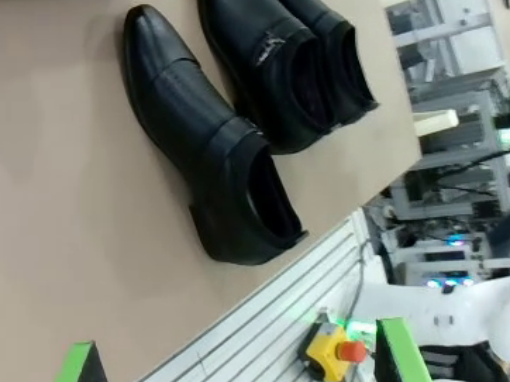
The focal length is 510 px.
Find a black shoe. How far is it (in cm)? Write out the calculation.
Pixel: (245, 219)
Opposite edges: (137, 7), (269, 258)
Size in the image = sqrt((269 - 137)**2 + (258 - 7)**2) = 284 px
Actual size ~ 27.0 cm
Distance from the camera = focal length * actual size / size in the image = 510 * 27.0 / 284 = 48.5 cm
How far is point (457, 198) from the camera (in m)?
2.529
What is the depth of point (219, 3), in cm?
54.2
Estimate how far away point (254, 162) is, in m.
0.483
